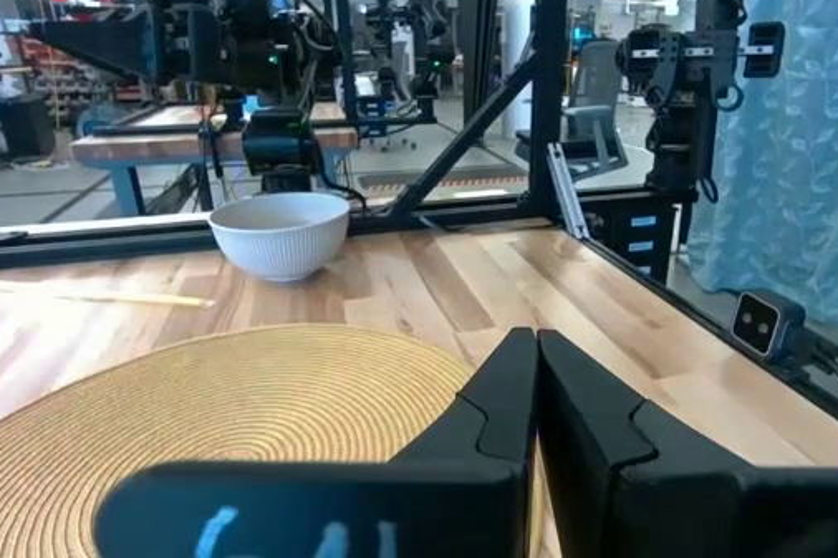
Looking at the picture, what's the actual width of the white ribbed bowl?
~13.2 centimeters.

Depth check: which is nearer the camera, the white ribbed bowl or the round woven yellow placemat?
The round woven yellow placemat.

